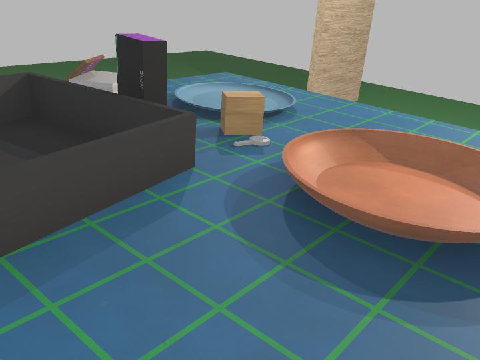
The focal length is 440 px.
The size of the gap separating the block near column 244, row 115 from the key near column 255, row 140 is 1.4 centimetres.
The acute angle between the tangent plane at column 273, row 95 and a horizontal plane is 17°.
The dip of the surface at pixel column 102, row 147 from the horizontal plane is 90°.
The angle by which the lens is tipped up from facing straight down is 66°.
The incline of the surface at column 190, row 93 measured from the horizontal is 17°.
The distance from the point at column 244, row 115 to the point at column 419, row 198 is 19.8 centimetres.
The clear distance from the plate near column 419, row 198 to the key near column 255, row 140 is 5.4 centimetres.
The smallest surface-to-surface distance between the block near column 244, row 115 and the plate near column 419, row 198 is 7.6 centimetres.
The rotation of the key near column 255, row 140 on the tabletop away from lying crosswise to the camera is 33°.
